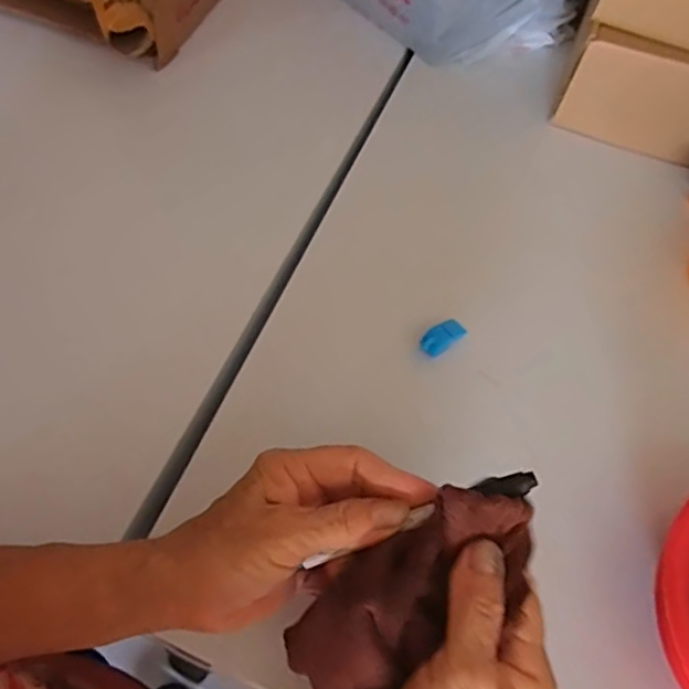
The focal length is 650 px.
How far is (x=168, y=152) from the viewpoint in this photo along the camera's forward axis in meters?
0.562

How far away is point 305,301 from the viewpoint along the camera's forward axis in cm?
47.3

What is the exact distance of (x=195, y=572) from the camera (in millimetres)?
281

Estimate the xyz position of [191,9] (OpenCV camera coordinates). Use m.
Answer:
(-0.142, -0.308, 0.587)

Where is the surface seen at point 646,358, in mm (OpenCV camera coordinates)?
(216, 10, 497)

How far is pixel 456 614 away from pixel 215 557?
4.04 inches

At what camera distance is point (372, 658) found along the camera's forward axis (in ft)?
0.911

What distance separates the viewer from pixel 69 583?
11.43 inches

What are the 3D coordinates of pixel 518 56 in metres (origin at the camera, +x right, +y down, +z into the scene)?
(0.161, -0.272, 0.634)

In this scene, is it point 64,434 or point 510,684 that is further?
point 64,434

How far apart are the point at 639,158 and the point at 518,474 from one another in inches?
15.25

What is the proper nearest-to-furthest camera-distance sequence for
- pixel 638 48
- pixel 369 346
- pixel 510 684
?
1. pixel 510 684
2. pixel 369 346
3. pixel 638 48

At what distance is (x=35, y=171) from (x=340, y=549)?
41.9 centimetres

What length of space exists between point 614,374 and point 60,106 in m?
0.499

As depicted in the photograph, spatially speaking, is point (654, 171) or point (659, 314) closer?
point (659, 314)

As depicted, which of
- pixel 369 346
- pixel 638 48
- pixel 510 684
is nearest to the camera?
pixel 510 684

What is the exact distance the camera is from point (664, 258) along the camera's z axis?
527 mm

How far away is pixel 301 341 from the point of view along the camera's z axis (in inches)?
18.07

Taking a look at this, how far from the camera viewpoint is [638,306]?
510 millimetres

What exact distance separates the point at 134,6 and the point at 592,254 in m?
0.397

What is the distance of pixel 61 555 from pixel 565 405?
0.339m

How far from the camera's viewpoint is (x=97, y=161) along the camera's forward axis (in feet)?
1.792

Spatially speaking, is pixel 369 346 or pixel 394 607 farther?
pixel 369 346
